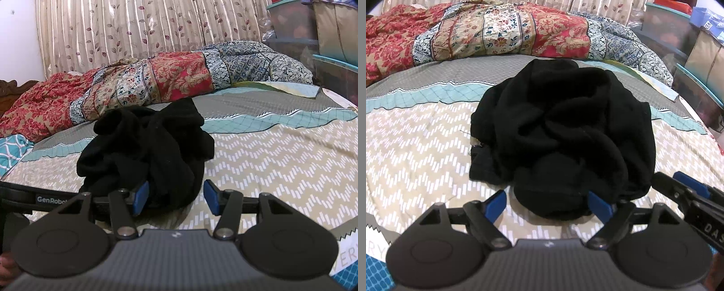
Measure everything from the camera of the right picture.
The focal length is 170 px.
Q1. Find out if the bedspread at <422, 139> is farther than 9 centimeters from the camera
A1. Yes.

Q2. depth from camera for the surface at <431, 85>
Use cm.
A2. 31.9 centimeters.

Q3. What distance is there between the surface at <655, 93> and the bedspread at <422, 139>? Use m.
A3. 0.713 meters.

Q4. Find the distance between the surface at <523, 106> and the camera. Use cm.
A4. 16.7 centimeters.

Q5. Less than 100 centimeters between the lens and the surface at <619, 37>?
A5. Yes.

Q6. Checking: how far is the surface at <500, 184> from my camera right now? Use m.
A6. 0.198 meters.

